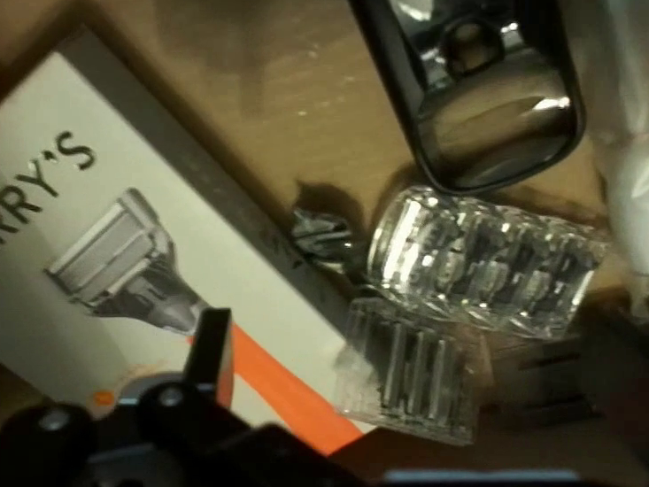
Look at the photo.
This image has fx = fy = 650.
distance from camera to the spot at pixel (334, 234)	253 millimeters.
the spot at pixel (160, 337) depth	245 millimeters.
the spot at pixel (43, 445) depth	98 millimeters.
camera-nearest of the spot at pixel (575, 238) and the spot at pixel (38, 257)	The spot at pixel (38, 257).
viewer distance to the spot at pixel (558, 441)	294 millimeters.
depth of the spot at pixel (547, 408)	302 millimeters.
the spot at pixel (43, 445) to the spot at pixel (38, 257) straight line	141 millimeters.
